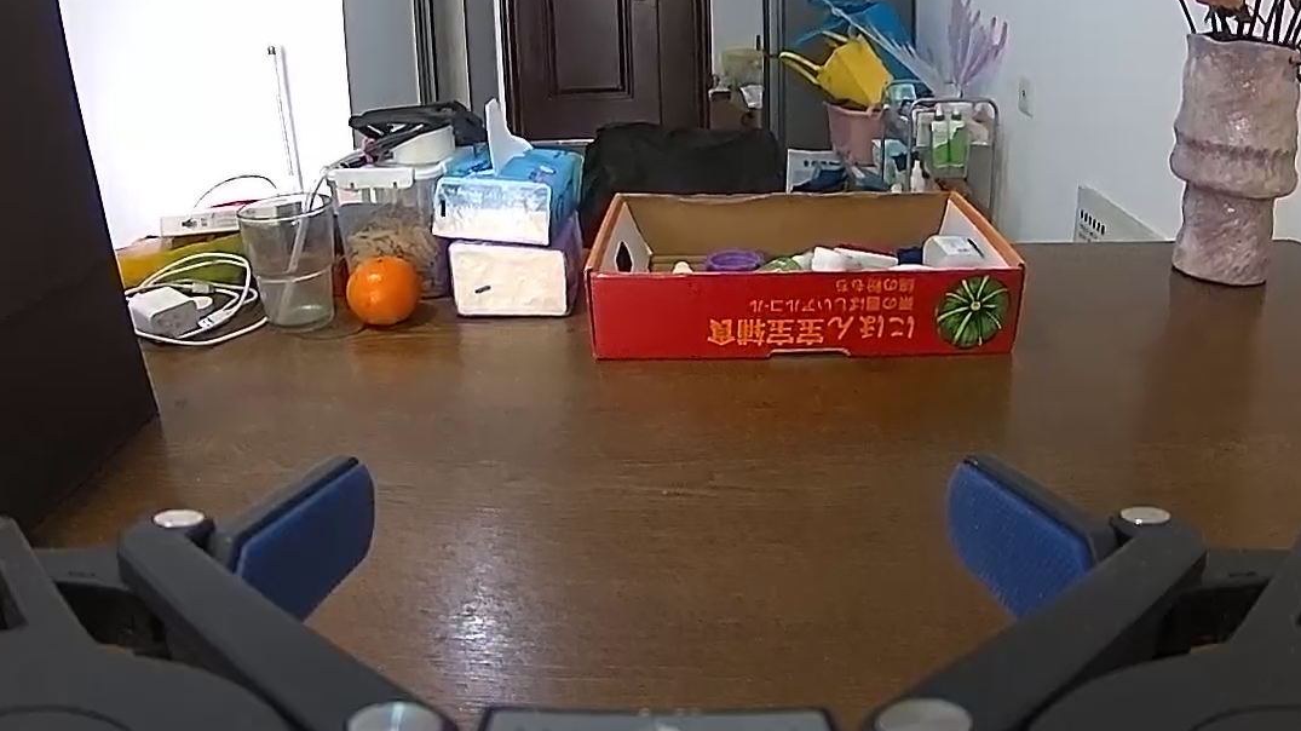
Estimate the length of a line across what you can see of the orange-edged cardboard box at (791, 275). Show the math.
Actual size ~ 32.2 cm
Opposite edges: (588, 279), (1024, 272)
Size in pixels = sqrt((1024 - 588)**2 + (279 - 272)**2) = 436 px
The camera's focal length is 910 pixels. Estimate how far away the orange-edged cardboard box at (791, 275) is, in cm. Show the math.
Distance from the camera = focal length * actual size / size in pixels = 910 * 32.2 / 436 = 67.2 cm
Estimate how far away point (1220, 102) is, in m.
0.725
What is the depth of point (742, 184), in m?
2.013
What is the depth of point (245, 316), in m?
0.766
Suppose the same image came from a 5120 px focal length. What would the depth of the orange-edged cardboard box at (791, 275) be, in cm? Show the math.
Distance from the camera = focal length * actual size / size in pixels = 5120 * 32.2 / 436 = 378.1 cm
